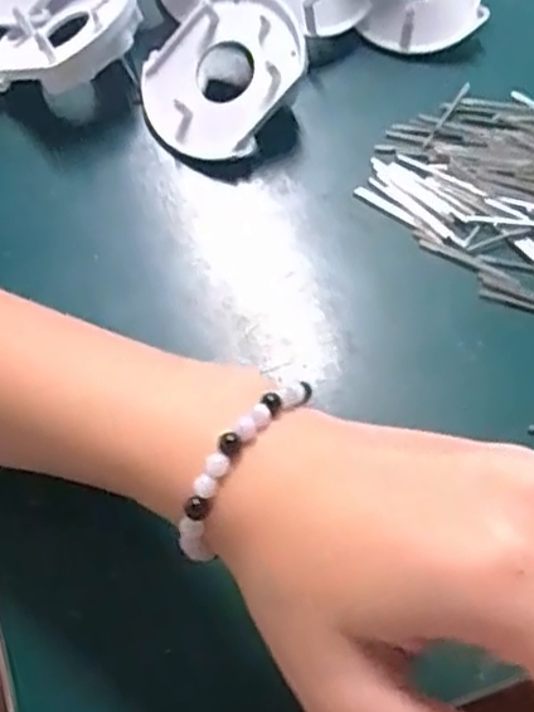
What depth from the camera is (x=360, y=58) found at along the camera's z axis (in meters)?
0.374

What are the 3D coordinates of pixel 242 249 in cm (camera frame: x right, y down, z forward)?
(-1.0, -4.2, 32.3)

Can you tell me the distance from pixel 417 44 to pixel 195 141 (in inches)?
4.45

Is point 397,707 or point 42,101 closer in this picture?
point 397,707

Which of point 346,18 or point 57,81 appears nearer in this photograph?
point 57,81

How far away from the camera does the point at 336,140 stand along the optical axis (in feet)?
1.162

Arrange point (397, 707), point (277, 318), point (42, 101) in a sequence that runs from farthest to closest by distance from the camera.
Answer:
point (42, 101)
point (277, 318)
point (397, 707)

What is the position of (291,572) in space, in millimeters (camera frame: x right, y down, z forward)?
(5, 47, 173)

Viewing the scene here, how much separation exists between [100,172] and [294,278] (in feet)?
0.306

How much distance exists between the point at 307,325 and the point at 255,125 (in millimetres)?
88

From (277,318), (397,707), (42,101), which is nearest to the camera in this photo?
(397,707)

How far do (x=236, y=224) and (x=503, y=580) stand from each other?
0.212 metres

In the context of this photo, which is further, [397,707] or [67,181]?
[67,181]

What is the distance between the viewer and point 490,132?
354 mm

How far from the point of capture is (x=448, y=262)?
0.324 metres

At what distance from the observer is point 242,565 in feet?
0.593

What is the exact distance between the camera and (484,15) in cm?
37.2

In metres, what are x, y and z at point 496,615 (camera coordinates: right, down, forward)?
(0.042, 0.048, 0.150)

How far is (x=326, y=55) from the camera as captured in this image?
1.207 feet

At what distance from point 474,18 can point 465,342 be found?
0.523 feet

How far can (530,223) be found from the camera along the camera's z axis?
1.091ft

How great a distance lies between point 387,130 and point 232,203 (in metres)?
0.075

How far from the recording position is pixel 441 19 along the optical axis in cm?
37.3
